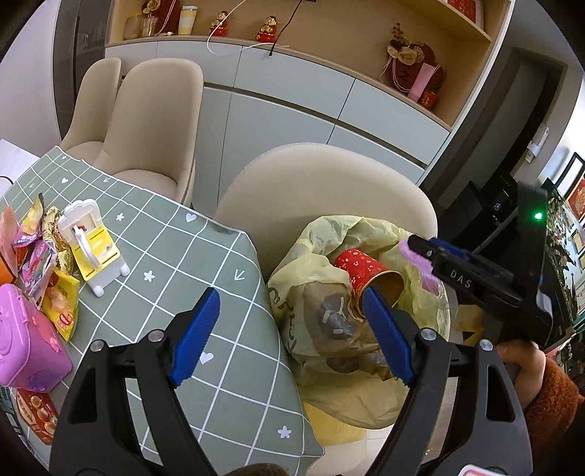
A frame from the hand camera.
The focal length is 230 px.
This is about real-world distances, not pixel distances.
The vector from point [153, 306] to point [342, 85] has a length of 799 millimeters.
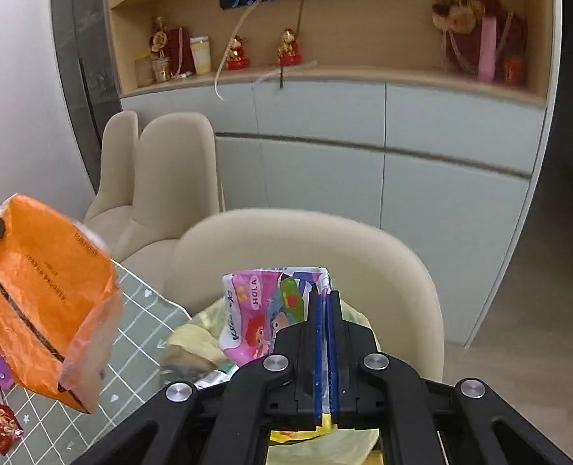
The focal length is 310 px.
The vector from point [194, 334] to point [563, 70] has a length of 3498 millimeters.
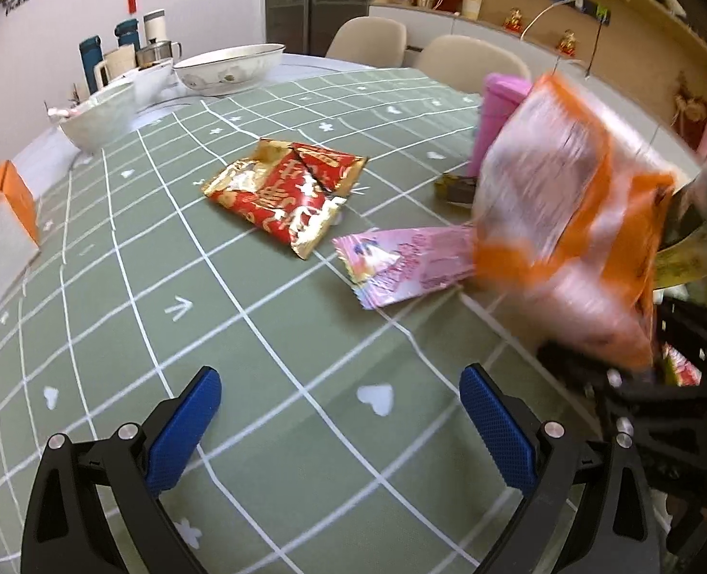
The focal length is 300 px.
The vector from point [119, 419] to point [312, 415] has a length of 88 millimeters.
